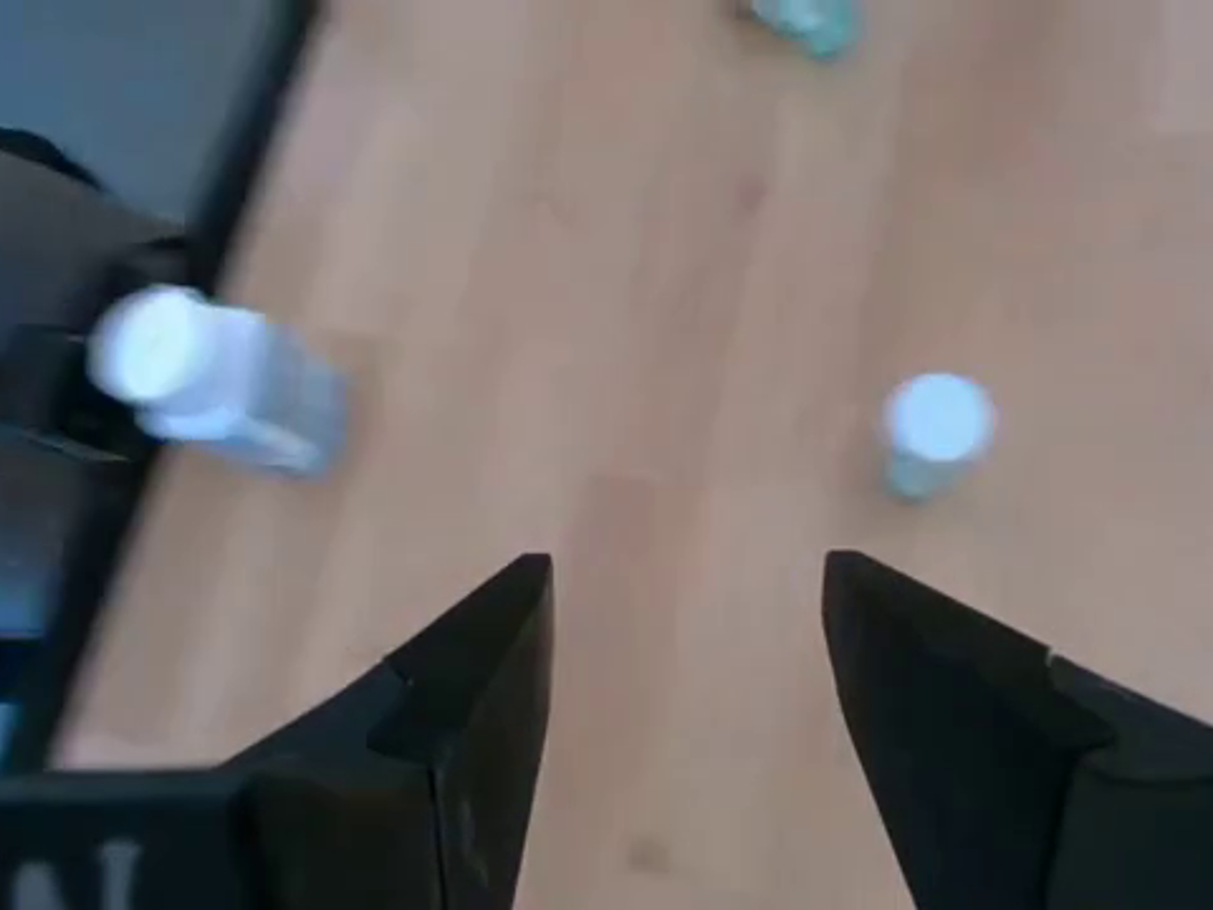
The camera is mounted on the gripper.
Toward which side of the frame must the round white cap at pixel (941, 408) be moved to get to the small white-capped bottle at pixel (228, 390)? Say left or right. Answer: left
Does the round white cap at pixel (941, 408) come in wider than 10 millimeters? Write 1 for yes and 0 for no. Answer: 1
